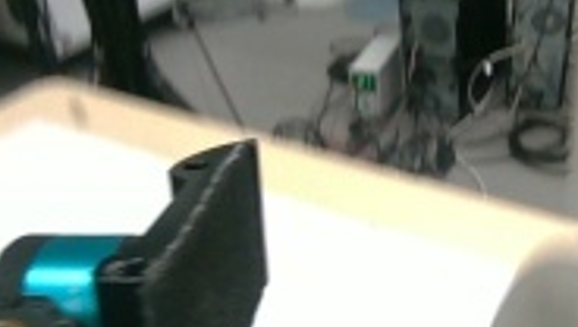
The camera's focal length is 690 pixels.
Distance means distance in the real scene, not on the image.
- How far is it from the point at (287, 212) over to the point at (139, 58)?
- 1.17 metres.
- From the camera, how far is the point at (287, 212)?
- 0.53 metres.
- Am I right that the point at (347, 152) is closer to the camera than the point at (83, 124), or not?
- No.
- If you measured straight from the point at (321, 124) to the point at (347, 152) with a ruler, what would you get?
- 0.18 metres.
